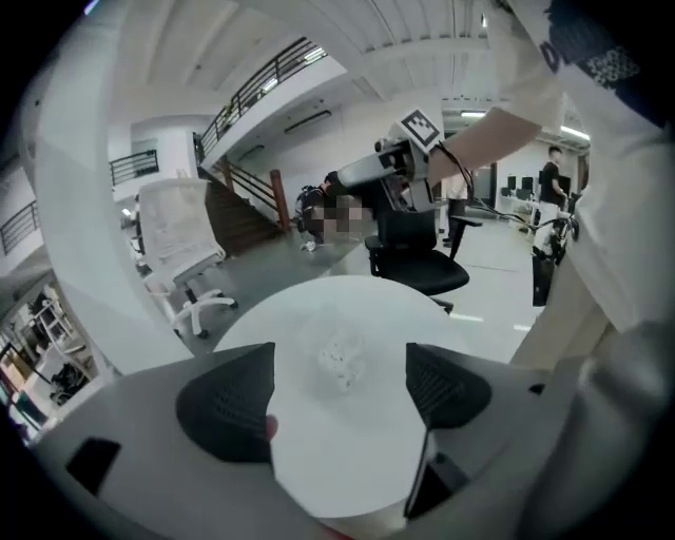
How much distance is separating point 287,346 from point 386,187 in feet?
1.169

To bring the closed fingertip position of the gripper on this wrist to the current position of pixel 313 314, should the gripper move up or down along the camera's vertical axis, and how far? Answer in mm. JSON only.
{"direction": "down", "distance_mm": 58}

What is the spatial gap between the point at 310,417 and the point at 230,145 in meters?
4.794

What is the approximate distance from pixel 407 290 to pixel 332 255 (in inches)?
57.76

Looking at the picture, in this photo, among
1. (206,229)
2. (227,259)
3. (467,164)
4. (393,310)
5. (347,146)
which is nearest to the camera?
(467,164)

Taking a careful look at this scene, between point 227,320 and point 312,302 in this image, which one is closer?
point 312,302

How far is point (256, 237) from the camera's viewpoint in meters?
2.684

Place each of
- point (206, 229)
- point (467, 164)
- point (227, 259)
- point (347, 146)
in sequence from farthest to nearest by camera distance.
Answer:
point (347, 146) → point (227, 259) → point (206, 229) → point (467, 164)

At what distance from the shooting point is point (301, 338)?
1.071 feet

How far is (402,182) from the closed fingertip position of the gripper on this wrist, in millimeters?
235

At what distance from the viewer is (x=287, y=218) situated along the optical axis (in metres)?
2.960

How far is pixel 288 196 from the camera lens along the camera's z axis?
400.3 centimetres

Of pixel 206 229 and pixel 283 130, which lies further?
pixel 283 130

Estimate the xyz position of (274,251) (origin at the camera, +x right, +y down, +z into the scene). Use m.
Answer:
(-0.900, -0.259, 2.124)

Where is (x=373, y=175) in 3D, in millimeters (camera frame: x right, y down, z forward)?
(46, -125, 189)

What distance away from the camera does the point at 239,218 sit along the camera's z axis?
109.84 inches

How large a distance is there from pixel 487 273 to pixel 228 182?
542.3cm

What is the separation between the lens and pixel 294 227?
11.024 ft

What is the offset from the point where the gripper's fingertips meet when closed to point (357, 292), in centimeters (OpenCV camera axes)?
(4.0, 0.8, 31.3)

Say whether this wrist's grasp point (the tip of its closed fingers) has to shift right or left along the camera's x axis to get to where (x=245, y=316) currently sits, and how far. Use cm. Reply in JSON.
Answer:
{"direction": "left", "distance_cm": 24.9}

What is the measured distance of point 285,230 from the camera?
10.031 ft

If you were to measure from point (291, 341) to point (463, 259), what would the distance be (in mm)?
2186

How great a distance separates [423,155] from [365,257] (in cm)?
155.0

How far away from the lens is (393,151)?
0.184 meters

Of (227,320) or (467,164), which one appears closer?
(467,164)

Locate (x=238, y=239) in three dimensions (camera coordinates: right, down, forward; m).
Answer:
(-1.716, -0.516, 2.438)

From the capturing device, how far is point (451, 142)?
17.7 cm
